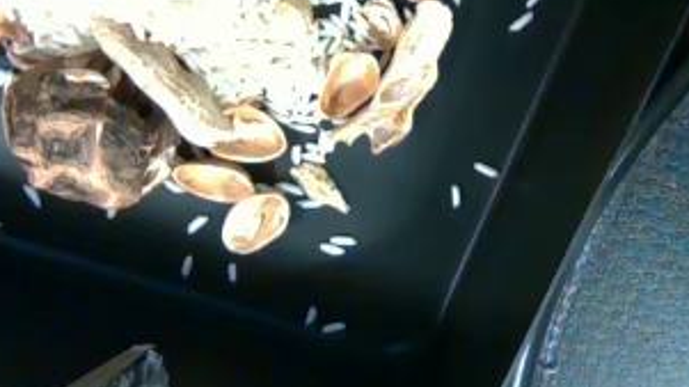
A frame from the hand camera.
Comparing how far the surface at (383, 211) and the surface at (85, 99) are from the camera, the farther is the surface at (383, 211).
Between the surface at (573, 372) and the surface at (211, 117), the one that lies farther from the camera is the surface at (573, 372).
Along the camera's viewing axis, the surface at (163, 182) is 0.201 m out.
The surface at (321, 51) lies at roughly 0.182 m from the camera.
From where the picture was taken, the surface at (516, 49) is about 0.181 m away.
